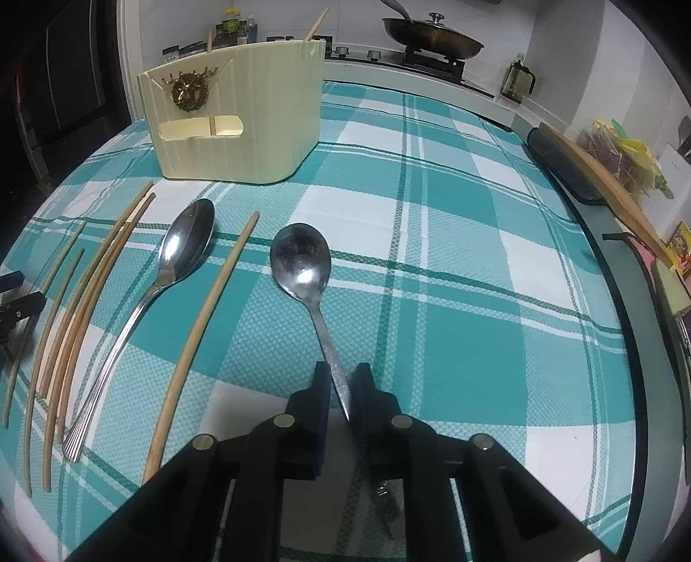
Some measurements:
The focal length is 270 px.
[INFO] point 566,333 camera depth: 15 cm
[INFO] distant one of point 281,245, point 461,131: point 461,131
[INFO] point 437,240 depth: 19 cm
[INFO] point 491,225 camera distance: 21 cm
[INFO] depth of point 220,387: 12 cm
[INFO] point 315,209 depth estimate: 20 cm
